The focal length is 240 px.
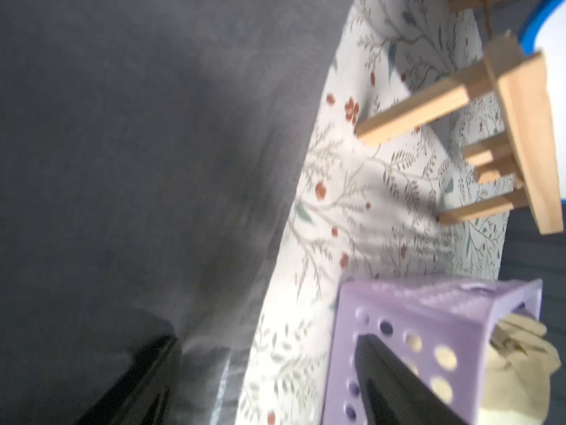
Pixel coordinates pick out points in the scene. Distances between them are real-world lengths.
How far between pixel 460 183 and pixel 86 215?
15.81 inches

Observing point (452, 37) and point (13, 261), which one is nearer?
point (13, 261)

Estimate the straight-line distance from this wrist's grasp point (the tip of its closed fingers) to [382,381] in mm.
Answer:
42

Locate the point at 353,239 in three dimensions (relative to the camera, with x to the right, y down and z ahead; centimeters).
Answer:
(5.2, 1.9, 18.4)

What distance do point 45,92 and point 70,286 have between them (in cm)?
5.9

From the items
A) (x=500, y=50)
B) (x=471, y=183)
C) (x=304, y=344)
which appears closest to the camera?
(x=500, y=50)

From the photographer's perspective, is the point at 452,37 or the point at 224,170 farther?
the point at 452,37

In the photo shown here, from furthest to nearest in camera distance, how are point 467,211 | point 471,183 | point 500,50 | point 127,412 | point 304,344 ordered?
1. point 471,183
2. point 467,211
3. point 304,344
4. point 500,50
5. point 127,412

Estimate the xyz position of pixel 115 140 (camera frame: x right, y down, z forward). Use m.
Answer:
(-0.061, -0.024, 0.080)

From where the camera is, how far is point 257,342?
13.1 centimetres

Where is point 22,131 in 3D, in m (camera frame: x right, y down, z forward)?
(-0.078, -0.023, 0.065)

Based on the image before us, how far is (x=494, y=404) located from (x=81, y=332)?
12.10 inches

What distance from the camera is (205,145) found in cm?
10.3

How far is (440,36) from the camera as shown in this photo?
25.8 cm

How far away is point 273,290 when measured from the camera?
13.6 cm

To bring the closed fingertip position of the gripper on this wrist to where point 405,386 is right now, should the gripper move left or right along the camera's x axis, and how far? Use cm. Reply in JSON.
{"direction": "right", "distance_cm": 4.2}

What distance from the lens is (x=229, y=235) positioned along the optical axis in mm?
114

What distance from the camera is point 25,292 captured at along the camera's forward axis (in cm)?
6.8

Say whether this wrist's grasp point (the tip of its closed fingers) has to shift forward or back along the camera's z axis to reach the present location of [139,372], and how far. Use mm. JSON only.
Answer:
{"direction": "back", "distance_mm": 26}

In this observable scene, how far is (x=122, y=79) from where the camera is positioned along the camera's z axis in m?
0.080

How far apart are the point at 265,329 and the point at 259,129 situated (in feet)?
0.337

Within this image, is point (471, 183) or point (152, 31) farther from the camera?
point (471, 183)

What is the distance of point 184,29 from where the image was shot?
0.092 m

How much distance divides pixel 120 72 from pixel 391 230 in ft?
0.716

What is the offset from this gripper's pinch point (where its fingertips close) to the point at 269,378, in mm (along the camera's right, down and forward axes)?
(-1, 41, 44)

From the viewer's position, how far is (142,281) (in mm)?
90

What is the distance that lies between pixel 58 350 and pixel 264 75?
0.135 meters
